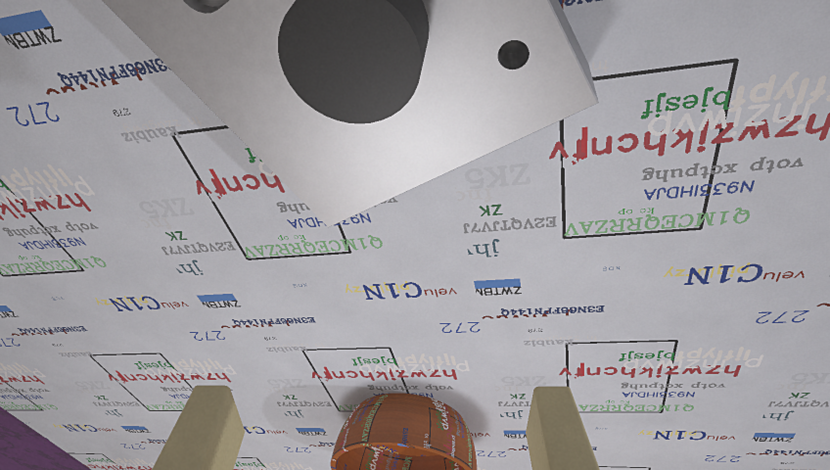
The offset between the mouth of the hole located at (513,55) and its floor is 0.5 inches.
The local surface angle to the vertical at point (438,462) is 20°.
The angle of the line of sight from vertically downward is 45°.
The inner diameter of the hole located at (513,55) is 0.4 inches.
